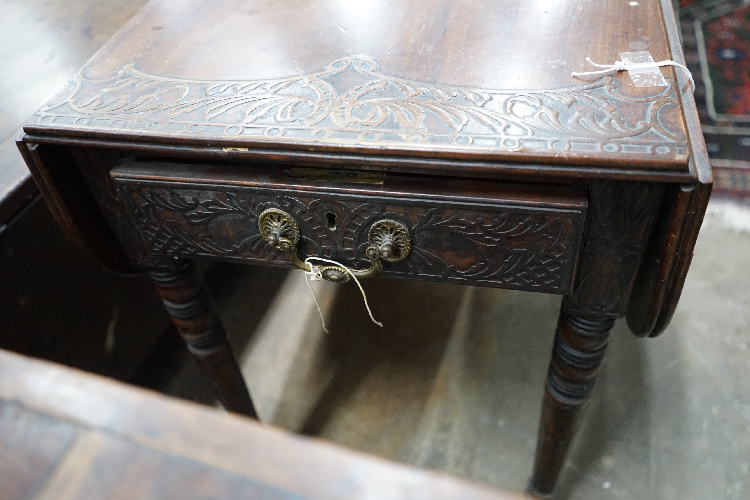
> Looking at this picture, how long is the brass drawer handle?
13.3 cm
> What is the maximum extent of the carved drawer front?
40.4 cm
